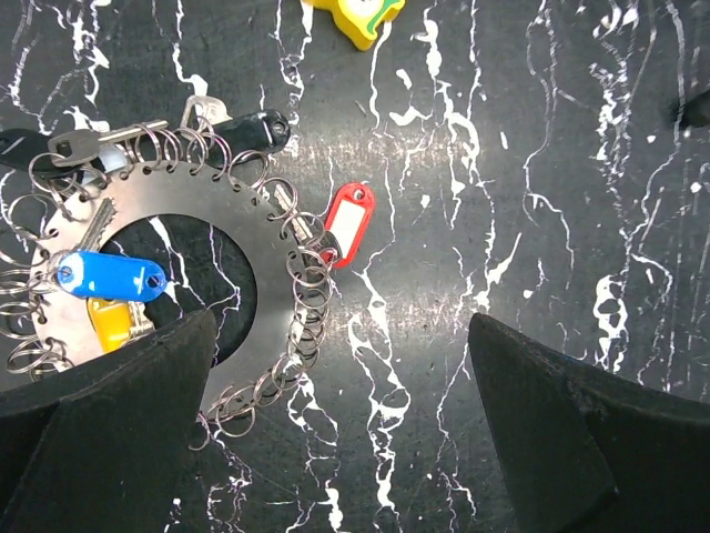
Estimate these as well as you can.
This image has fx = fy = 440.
- Report the 3D vector pointing from the gripper's fingertips to the blue tag. Axes: x right, y forward, z up. Units: meters.
= (-0.123, 0.060, 0.016)
